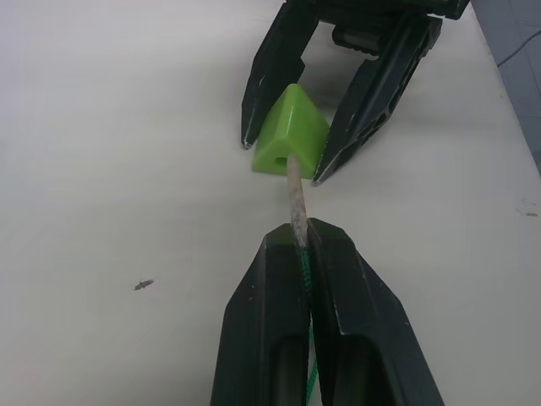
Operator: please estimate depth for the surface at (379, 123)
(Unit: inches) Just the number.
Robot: 5.2
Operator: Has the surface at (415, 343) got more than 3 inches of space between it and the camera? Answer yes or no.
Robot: no
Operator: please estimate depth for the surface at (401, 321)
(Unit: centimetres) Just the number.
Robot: 6.2
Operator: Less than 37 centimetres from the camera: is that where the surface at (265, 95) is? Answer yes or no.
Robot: yes
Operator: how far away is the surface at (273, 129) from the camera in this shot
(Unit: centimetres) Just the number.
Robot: 14.1
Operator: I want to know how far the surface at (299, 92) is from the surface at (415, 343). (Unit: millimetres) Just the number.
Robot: 112
